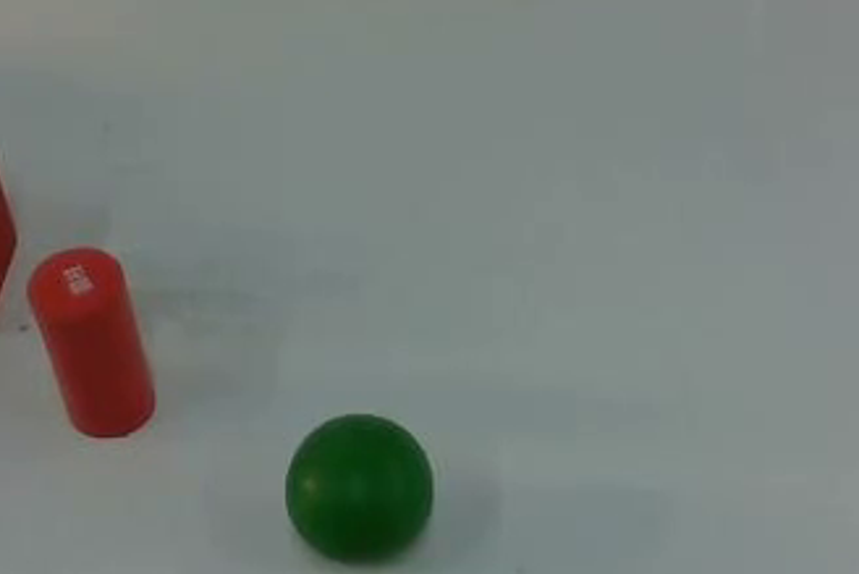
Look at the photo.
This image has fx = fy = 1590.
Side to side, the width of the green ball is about 4.3 cm.
